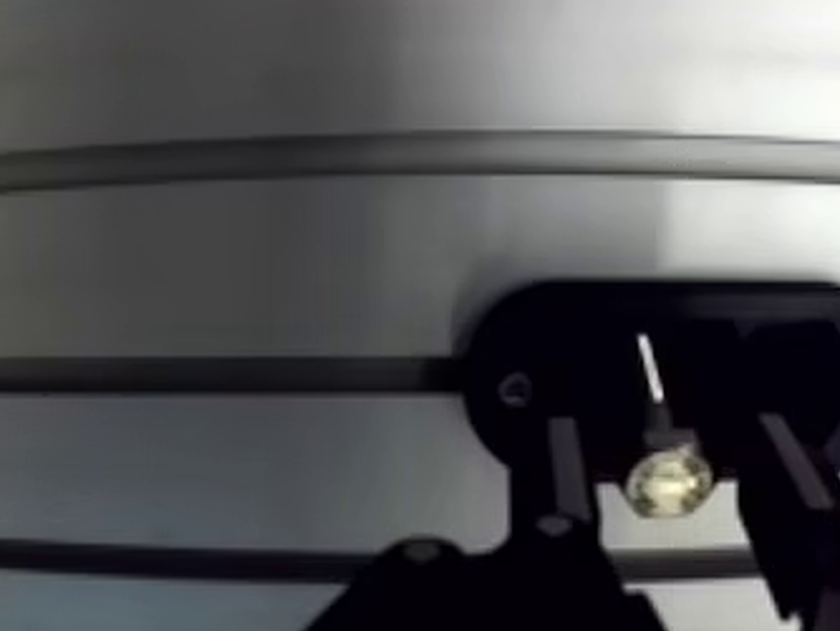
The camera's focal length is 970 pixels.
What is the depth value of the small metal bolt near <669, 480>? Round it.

7 in

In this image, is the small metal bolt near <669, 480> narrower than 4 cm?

yes

